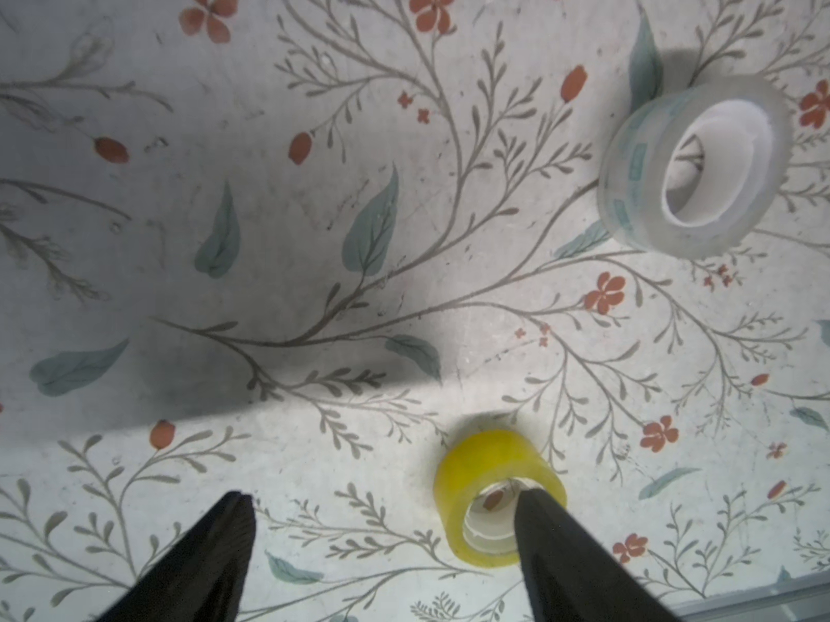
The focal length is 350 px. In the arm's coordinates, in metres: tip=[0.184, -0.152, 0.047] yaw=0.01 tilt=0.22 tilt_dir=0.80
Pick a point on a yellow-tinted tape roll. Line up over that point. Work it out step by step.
Yellow-tinted tape roll: at (497, 456)
Going straight down, the gripper lands at: (364, 421)
Error right in the image: about 0.047 m
Error up in the image: about -0.010 m
Image right, in the arm's axes = (cos(yaw), sin(yaw)) = (cos(0.01), sin(0.01)) = (1.000, 0.010)
Image up, in the arm's axes = (-sin(yaw), cos(yaw)) = (-0.010, 1.000)
Move = error right * image right + error up * image up = 0.047 * (1.000, 0.010) + (-0.010) * (-0.010, 1.000) = (0.047, -0.010) m
Goal = tip + move = (0.184, -0.152) + (0.047, -0.010) = (0.231, -0.162) m
Length of the move = sqrt(0.047^2 + (-0.010)^2) = 0.048 m
Lined up before the move (within 0.02 m)? 0.048 >= 0.02, so no
